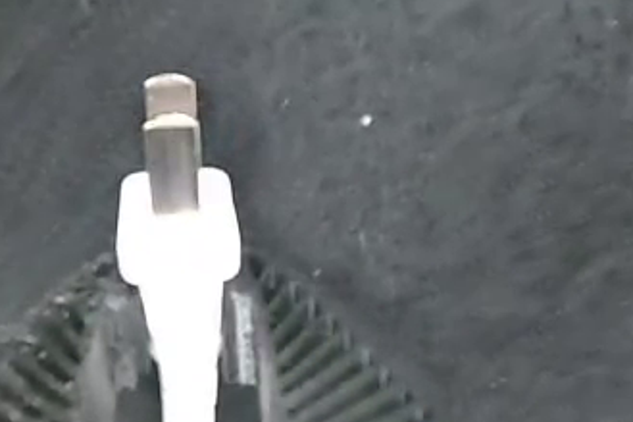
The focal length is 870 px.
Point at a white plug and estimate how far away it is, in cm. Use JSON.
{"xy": [179, 236], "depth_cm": 11.0}
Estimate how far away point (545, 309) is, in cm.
13.5
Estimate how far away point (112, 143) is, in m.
0.118
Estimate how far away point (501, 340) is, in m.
0.135
